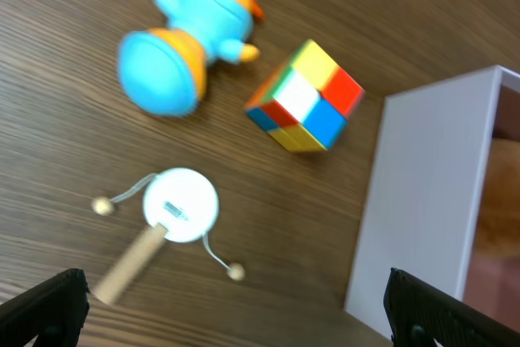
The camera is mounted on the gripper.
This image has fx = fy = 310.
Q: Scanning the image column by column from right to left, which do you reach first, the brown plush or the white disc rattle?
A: The brown plush
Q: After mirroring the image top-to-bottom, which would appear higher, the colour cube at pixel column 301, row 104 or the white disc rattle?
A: The white disc rattle
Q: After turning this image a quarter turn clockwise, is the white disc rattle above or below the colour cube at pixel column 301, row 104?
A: Above
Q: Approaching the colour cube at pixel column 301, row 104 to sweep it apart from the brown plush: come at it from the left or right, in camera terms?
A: Right
